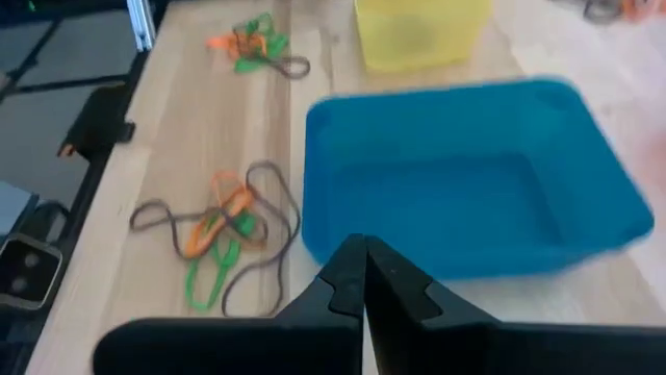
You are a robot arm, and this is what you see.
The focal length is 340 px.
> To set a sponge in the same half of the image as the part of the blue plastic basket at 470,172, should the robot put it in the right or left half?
right
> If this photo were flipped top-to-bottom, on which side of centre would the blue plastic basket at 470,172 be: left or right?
right
